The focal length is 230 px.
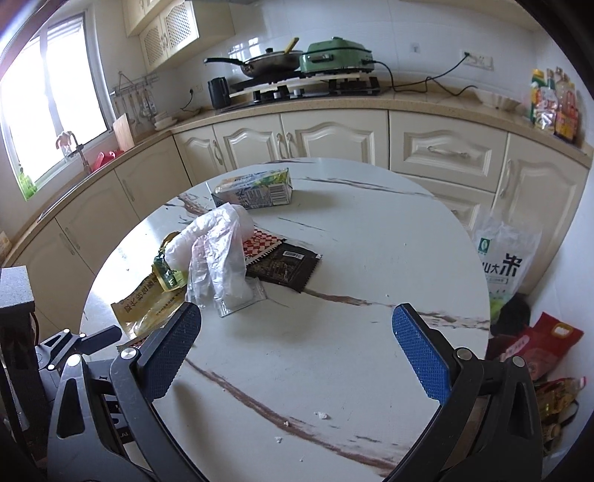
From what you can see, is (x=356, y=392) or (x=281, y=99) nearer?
(x=356, y=392)

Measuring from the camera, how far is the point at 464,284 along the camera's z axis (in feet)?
0.571

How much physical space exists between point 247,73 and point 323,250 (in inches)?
40.23

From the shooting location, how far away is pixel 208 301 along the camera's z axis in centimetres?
21.5

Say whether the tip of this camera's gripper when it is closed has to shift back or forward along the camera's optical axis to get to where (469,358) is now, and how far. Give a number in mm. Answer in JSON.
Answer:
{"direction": "back", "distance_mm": 75}

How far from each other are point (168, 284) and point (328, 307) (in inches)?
6.80

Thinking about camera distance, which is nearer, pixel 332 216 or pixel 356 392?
pixel 356 392

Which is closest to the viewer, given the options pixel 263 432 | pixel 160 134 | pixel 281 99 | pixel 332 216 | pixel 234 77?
pixel 263 432

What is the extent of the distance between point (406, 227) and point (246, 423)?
0.848ft

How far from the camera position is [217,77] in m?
1.343

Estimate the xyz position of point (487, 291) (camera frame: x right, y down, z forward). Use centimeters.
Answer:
(18.7, 5.1, 16.0)

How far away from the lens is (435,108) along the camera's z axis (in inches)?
19.35

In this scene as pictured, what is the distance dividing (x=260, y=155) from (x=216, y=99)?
0.800m

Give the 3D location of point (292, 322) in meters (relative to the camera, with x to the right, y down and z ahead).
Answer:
(-0.002, 0.072, 0.188)

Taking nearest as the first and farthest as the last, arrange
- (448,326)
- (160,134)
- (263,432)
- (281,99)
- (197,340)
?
1. (263,432)
2. (448,326)
3. (197,340)
4. (281,99)
5. (160,134)

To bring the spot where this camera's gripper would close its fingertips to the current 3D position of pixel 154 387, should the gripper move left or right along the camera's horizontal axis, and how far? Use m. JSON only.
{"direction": "left", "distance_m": 0.049}

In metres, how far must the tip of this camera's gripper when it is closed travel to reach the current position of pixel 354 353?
0.073

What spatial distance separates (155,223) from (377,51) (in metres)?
1.241

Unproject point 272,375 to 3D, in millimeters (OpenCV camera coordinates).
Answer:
(-17, 105, 153)

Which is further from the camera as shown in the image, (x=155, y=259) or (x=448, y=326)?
(x=155, y=259)

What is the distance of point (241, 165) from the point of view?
105.3 cm

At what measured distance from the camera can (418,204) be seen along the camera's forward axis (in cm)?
28.2

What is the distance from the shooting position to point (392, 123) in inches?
23.58

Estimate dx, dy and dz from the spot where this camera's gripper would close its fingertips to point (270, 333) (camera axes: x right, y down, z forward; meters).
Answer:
(-0.021, 0.044, 0.054)

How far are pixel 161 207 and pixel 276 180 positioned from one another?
11.09 inches

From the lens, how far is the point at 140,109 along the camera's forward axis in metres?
1.300

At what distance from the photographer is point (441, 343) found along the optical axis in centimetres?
6.6
